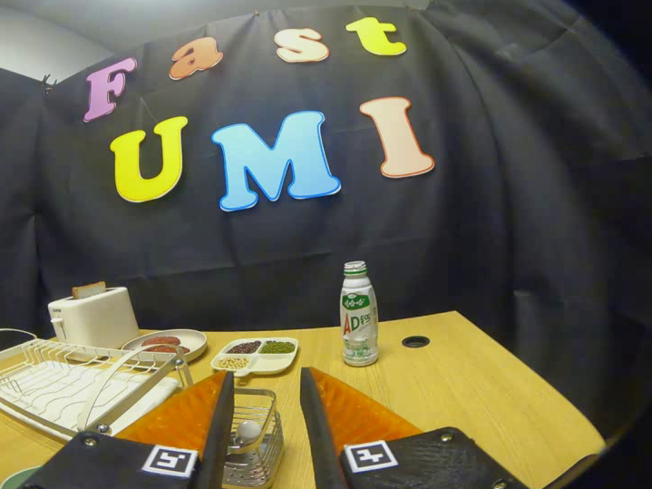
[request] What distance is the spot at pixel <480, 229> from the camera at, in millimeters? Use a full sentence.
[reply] In camera coordinates, the spot at pixel <480, 229> has a depth of 754 mm.
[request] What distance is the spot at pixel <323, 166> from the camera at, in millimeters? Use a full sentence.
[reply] In camera coordinates, the spot at pixel <323, 166> has a depth of 771 mm.
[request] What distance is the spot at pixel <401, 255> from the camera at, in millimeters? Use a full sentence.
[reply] In camera coordinates, the spot at pixel <401, 255> has a depth of 771 mm.
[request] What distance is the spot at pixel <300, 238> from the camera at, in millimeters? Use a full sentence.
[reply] In camera coordinates, the spot at pixel <300, 238> has a depth of 773 mm.
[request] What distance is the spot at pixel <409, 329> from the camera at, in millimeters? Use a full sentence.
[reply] In camera coordinates, the spot at pixel <409, 329> has a depth of 600 mm.
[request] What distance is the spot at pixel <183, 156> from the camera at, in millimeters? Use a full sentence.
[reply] In camera coordinates, the spot at pixel <183, 156> has a depth of 763 mm.
